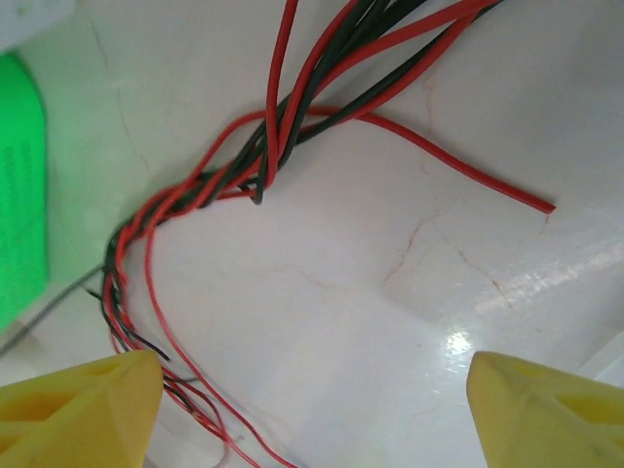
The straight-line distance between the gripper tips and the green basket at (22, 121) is 241 mm.
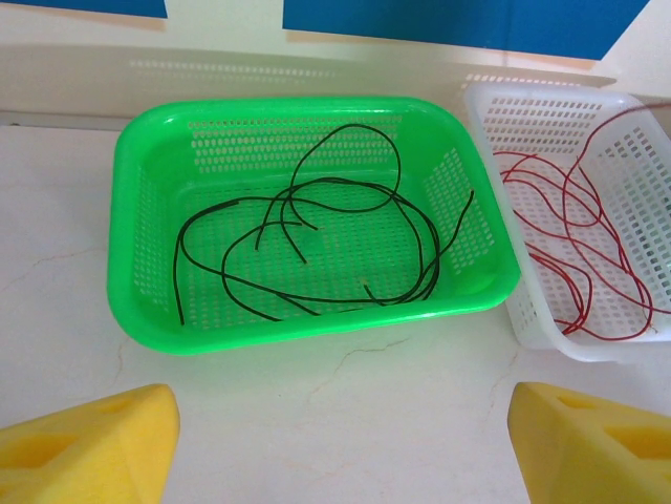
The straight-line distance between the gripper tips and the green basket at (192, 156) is 429 mm.
